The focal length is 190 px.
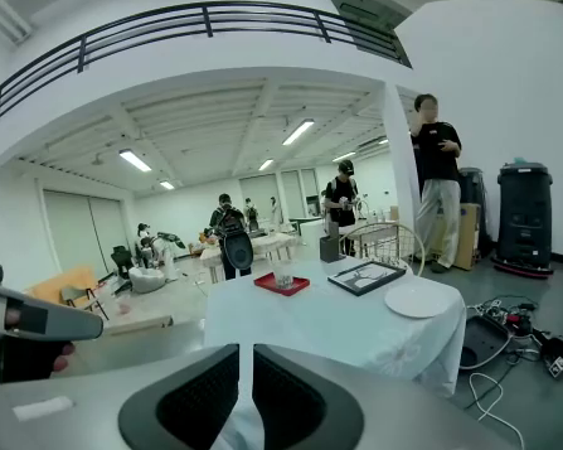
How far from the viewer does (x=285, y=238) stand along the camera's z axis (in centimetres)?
271.1

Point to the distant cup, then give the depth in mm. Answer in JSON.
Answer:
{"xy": [284, 276], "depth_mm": 577}

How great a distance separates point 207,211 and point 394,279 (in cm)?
528.5

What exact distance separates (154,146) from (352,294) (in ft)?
13.099

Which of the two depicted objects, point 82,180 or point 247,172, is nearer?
point 82,180

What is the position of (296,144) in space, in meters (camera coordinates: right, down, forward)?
(0.430, -2.136, 5.015)

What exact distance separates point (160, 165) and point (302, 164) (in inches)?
152.93

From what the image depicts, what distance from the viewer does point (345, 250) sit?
262.3cm

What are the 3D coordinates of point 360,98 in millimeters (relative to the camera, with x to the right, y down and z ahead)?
(1444, -2239, 3110)

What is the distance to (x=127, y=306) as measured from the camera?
258.1 cm

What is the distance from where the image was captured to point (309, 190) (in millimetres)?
5647

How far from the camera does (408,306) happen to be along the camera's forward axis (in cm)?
37.0

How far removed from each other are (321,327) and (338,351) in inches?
3.23

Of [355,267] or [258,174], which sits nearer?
[355,267]

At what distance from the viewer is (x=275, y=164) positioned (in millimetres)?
5545

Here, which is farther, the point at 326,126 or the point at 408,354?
the point at 326,126

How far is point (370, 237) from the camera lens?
2139 millimetres

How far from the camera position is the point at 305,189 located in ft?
18.479
